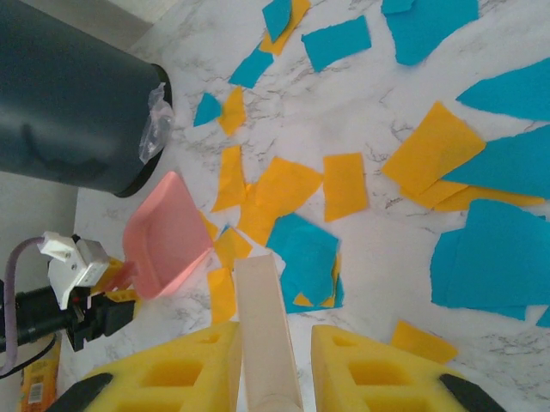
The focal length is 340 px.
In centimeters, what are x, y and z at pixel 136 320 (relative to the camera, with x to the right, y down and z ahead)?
(-20.0, 16.2, 48.6)

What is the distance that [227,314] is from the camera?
0.361 meters

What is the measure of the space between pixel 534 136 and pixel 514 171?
2.4 cm

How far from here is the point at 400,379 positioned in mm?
68

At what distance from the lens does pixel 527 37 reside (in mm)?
216

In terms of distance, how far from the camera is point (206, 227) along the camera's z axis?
0.407m

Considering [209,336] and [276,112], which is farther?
[276,112]

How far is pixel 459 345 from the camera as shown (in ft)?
0.706

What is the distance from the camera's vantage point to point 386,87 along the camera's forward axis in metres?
0.277

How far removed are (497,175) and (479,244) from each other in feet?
0.149

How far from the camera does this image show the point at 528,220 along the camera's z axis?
197 millimetres

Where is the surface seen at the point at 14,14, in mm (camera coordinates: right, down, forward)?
(-295, -221, 381)

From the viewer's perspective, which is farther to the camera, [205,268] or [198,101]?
[198,101]

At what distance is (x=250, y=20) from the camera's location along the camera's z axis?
41.2cm

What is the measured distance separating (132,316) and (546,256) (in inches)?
17.33

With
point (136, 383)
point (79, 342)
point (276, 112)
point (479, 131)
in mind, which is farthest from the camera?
point (79, 342)

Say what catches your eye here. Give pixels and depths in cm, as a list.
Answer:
- orange pack (39,386): 62.3 cm

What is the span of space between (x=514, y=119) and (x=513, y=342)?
137mm
